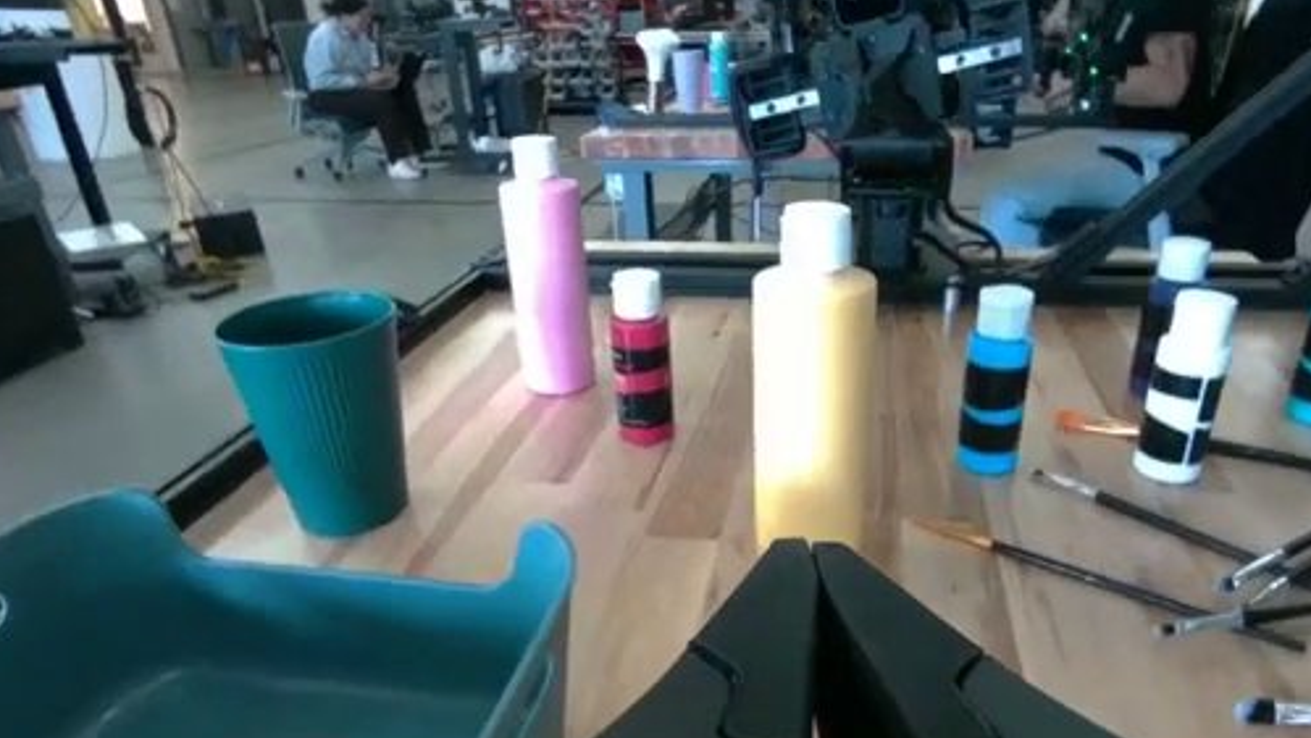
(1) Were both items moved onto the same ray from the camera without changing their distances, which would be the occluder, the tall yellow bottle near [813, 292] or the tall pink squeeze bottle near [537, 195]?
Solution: The tall yellow bottle.
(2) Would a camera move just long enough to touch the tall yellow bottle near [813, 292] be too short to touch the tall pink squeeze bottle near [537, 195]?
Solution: Yes.
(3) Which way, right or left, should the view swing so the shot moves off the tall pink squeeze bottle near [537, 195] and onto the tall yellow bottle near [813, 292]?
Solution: Right.
